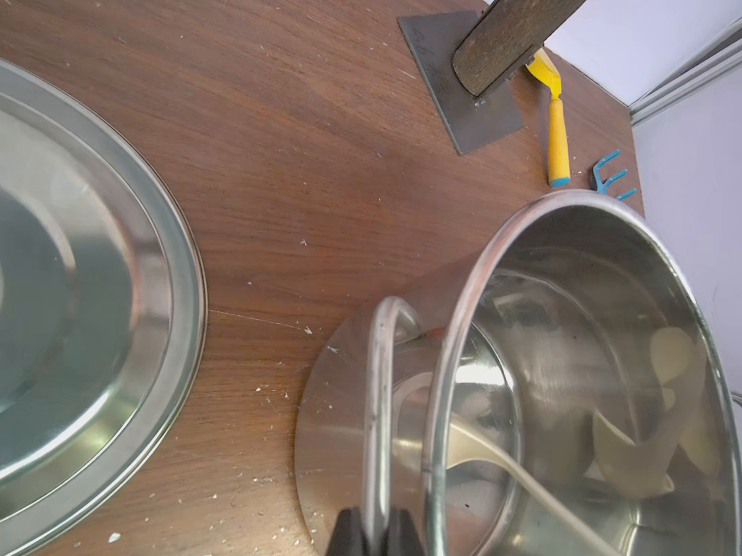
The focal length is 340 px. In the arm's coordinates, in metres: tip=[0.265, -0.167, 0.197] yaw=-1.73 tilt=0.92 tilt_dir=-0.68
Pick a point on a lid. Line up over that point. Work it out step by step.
Lid: at (43, 310)
Where the gripper would land: (236, 456)
Gap right in the image ≈ -0.112 m
Gap up in the image ≈ 0.077 m
Image right, in the arm's axes = (cos(yaw), sin(yaw)) = (cos(-1.73), sin(-1.73)) = (-0.159, -0.987)
Image up, in the arm's axes = (-sin(yaw), cos(yaw)) = (0.987, -0.159)
Move = gap right * image right + gap up * image up = -0.112 * (-0.159, -0.987) + 0.077 * (0.987, -0.159) = (0.094, 0.098) m
New position = tip + move = (0.265, -0.167) + (0.094, 0.098) = (0.359, -0.069) m
Length of the move = sqrt(0.094^2 + 0.098^2) = 0.136 m
Lined up before moving (within 0.02 m)? 0.136 >= 0.02, so no
